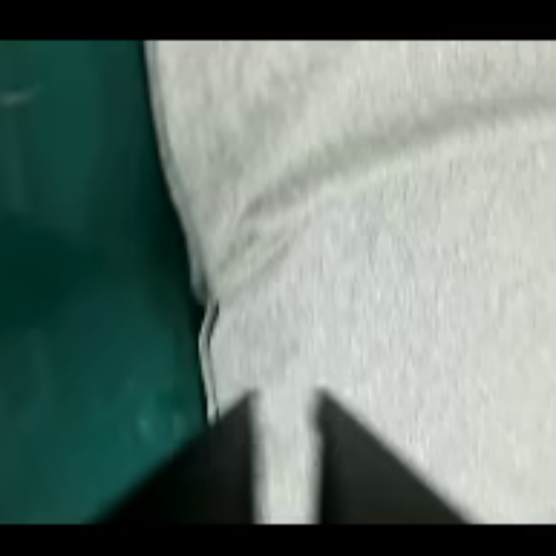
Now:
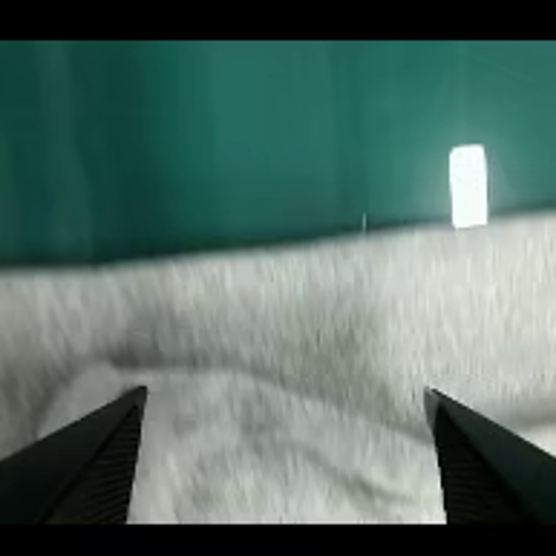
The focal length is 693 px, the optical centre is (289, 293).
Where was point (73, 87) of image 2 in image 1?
out of view
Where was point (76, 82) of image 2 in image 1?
out of view
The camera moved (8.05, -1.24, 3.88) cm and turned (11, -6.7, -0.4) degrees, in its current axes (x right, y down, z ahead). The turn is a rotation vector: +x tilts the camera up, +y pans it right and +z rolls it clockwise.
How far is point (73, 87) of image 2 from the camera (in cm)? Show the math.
Same point in image 1: out of view, so can't triangulate
Depth by eye ≈ 19.9 cm
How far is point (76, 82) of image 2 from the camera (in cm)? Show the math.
Same point in image 1: out of view, so can't triangulate
Depth by eye ≈ 20.0 cm
